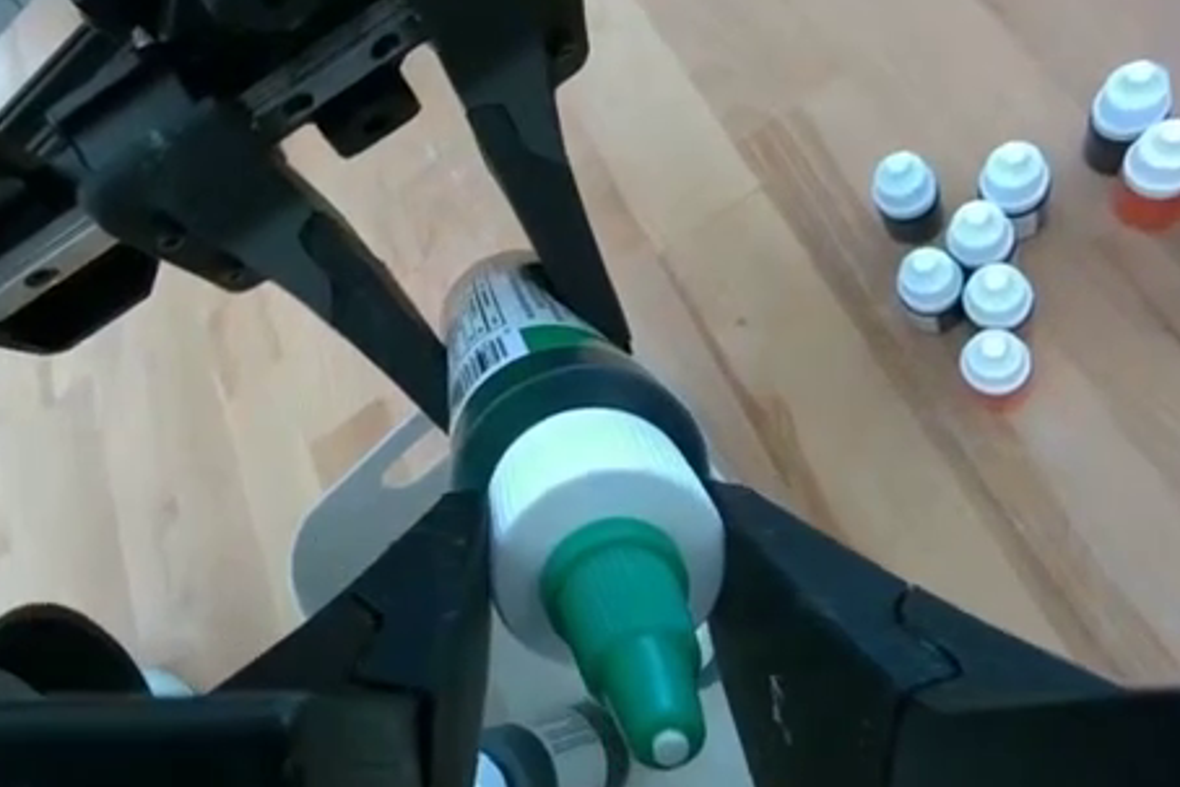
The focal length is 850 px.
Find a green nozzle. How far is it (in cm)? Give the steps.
Location: (617, 577)
Opposite edges: (585, 527), (698, 752)
Size in pixels = sqrt((698 - 585)^2 + (752 - 527)^2) = 252 px
True size: about 2.4 cm
Distance from the camera = focal length * true size / size in pixels = 850 * 2.4 / 252 = 8.1 cm
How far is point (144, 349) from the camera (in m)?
0.484
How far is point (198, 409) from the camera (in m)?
0.450
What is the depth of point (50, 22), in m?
0.606
